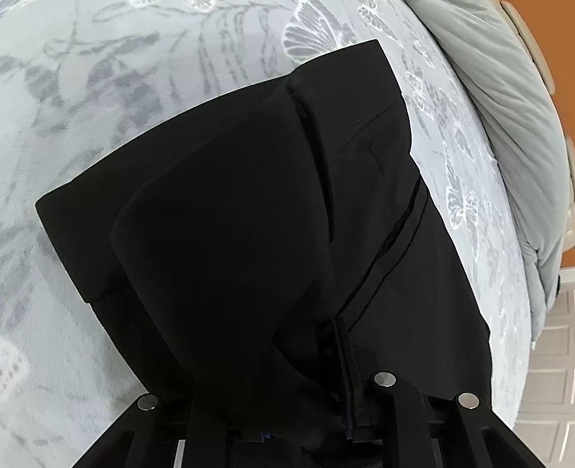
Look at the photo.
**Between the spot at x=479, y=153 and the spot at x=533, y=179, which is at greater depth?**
spot at x=533, y=179

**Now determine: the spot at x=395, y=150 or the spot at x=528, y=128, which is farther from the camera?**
spot at x=528, y=128

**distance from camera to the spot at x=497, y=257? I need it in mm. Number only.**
425

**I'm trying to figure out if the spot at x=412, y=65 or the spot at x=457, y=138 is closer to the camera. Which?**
spot at x=412, y=65

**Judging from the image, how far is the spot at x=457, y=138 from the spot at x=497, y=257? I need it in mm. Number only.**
246

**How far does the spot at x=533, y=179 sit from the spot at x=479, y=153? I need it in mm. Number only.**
308

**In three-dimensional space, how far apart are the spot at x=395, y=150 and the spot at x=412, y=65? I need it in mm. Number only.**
248

